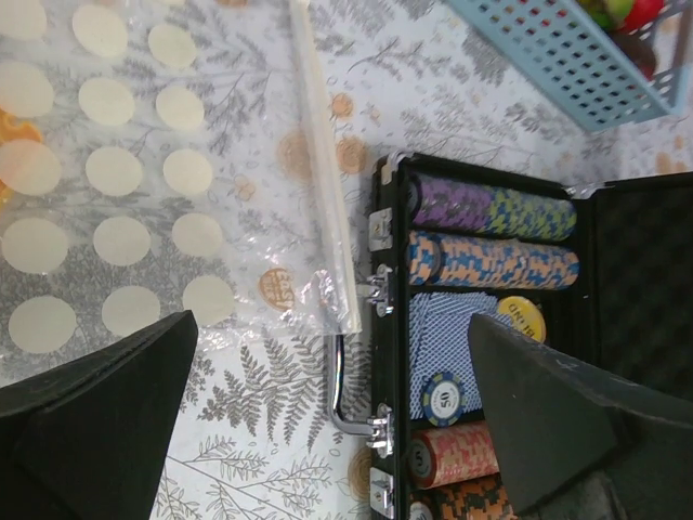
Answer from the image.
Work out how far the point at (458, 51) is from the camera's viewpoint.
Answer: About 426 mm.
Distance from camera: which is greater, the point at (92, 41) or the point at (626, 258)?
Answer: The point at (626, 258).
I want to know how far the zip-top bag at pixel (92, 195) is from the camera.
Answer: About 267 mm.
